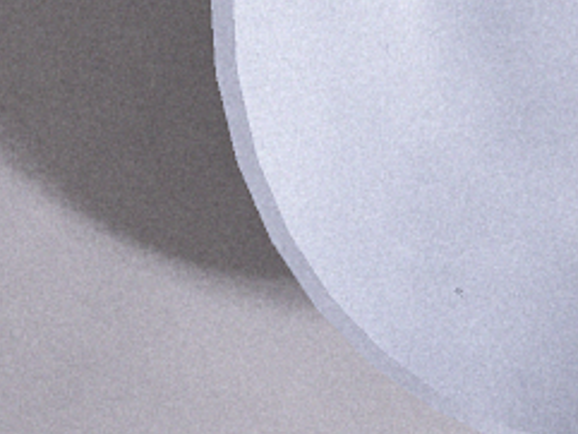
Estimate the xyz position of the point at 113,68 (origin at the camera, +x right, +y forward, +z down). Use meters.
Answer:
(-0.031, 0.153, -0.026)

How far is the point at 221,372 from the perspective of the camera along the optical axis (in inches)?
6.86

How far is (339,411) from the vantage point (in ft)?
0.579

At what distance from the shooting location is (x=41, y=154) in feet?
0.522

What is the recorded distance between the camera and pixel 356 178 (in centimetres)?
13.8

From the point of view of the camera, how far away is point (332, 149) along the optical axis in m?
0.135

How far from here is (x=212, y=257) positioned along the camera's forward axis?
0.165 m

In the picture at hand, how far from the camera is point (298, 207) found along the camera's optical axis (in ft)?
0.421

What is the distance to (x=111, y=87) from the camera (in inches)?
6.06

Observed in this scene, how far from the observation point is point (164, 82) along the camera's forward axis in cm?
15.3
